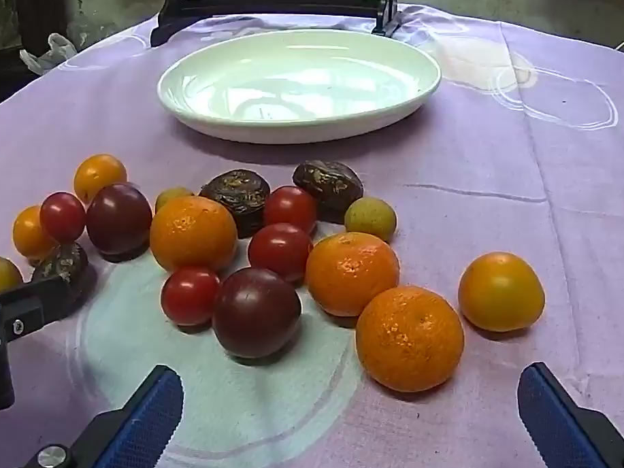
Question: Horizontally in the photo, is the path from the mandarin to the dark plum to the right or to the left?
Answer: left

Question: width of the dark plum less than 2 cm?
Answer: no

